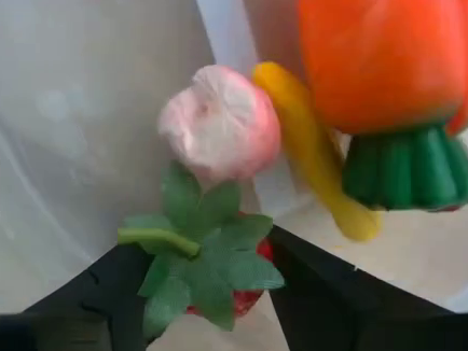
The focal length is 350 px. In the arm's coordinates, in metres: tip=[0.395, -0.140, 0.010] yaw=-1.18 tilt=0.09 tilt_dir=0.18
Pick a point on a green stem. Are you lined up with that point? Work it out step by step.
Green stem: pixel (411, 168)
Spot straight below the gripper: (219, 241)
Offset right in the picture ≈ 0.044 m
Offset up in the picture ≈ 0.027 m
Picture right, in the arm's axes = (cos(yaw), sin(yaw)) = (cos(-1.18), sin(-1.18)) = (0.381, -0.925)
Picture up, in the arm's axes = (-sin(yaw), cos(yaw)) = (0.925, 0.381)
Move = offset right × picture right + offset up × picture up = 0.044 × (0.381, -0.925) + 0.027 × (0.925, 0.381) = (0.042, -0.030) m
New position = tip + move = (0.395, -0.140) + (0.042, -0.030) = (0.437, -0.170) m
Length of the move = √(0.042² + (-0.030)²) = 0.052 m
Lined up (within 0.02 m)? 0.052 ≥ 0.02, so no
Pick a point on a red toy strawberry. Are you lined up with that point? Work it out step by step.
Red toy strawberry: pixel (208, 261)
Spot straight below the gripper: (219, 241)
Offset right in the picture ≈ -0.005 m
Offset up in the picture ≈ 0.004 m
Picture right, in the arm's axes = (cos(yaw), sin(yaw)) = (cos(-1.18), sin(-1.18)) = (0.381, -0.925)
Picture up, in the arm's axes = (-sin(yaw), cos(yaw)) = (0.925, 0.381)
Move = offset right × picture right + offset up × picture up = -0.005 × (0.381, -0.925) + 0.004 × (0.925, 0.381) = (0.002, 0.006) m
New position = tip + move = (0.395, -0.140) + (0.002, 0.006) = (0.397, -0.134) m
Length of the move = √(0.002² + 0.006²) = 0.006 m
Lined up (within 0.02 m)? 0.006 < 0.02, so yes
